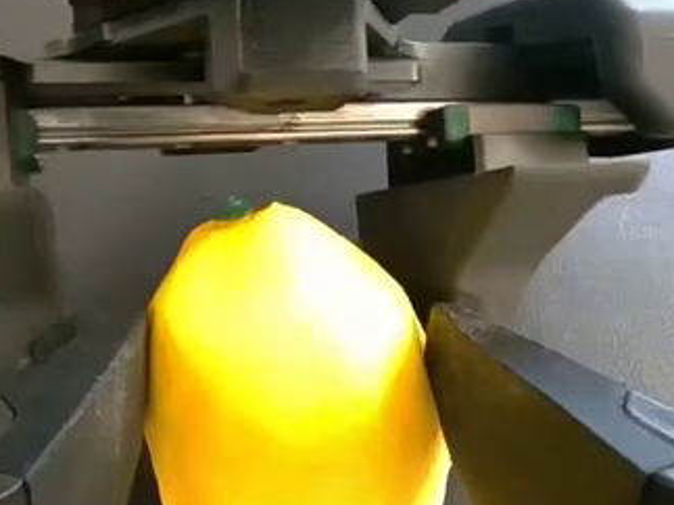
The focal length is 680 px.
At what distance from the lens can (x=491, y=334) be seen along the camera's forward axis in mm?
96

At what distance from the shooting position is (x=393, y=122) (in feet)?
0.375

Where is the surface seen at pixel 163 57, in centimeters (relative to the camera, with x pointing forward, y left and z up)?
(10.1, 2.7, 3.0)

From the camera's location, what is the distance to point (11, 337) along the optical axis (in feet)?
0.337

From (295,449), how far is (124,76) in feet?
0.197

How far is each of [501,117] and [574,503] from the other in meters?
0.058

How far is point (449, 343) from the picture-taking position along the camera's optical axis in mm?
101

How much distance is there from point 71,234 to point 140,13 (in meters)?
0.072

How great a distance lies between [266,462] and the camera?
99 millimetres

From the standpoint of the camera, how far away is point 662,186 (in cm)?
19.3

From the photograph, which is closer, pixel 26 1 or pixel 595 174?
pixel 595 174

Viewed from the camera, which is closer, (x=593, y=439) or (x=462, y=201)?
(x=593, y=439)

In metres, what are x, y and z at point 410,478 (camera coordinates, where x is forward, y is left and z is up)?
(0.105, -0.010, -0.034)

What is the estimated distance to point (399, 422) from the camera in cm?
10.3

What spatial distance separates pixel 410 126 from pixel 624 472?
0.065 m

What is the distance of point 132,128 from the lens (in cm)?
9.9

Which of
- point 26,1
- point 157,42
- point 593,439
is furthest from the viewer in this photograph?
point 26,1

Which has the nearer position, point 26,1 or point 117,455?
point 117,455

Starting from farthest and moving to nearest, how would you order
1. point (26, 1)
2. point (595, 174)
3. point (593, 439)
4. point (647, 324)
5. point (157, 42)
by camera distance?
1. point (26, 1)
2. point (647, 324)
3. point (595, 174)
4. point (157, 42)
5. point (593, 439)

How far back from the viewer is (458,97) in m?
0.116

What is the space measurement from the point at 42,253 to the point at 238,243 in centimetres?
3.0

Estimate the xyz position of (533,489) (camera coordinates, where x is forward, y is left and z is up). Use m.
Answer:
(0.082, -0.022, -0.027)
